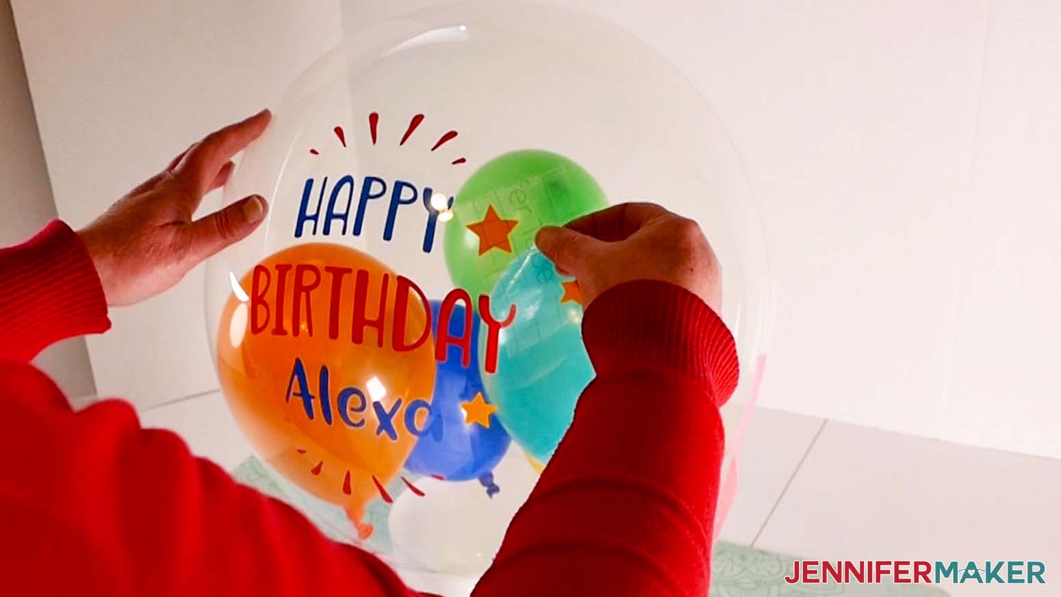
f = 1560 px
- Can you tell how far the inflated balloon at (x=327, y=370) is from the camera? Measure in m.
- 1.04m
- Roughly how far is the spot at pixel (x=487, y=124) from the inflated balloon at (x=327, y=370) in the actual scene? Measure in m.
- 0.20m
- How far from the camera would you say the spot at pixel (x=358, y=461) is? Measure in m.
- 1.06m
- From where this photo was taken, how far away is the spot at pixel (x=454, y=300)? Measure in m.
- 1.03m
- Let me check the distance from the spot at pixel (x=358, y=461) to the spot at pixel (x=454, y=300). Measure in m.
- 0.13m
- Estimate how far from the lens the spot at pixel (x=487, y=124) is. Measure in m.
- 1.05m
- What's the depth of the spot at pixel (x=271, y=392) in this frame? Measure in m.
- 1.07m
